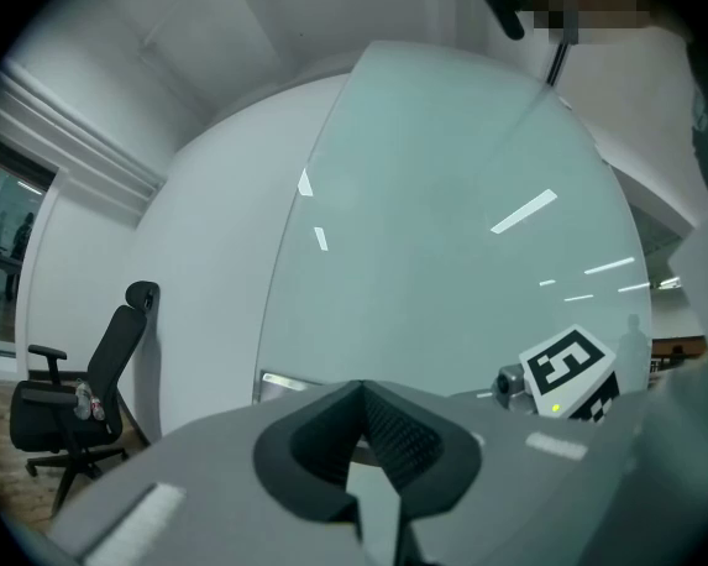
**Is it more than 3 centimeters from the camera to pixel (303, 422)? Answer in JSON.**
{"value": true}

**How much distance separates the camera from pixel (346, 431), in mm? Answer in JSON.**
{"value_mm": 84}

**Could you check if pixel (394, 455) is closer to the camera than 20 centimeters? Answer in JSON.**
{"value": true}

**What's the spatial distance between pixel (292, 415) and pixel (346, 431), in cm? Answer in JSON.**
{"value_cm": 4.0}

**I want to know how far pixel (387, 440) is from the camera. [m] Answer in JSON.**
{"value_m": 0.074}

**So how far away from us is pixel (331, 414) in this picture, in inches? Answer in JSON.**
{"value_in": 3.0}

